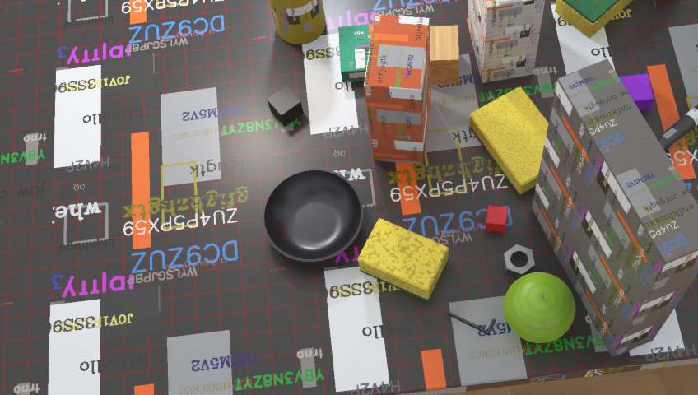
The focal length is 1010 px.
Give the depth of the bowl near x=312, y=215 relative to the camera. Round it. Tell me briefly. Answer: Maybe 4ft.
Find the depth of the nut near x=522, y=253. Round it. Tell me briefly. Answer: The depth is 4ft.
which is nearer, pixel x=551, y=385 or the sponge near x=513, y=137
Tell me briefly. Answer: The sponge near x=513, y=137 is closer to the camera.
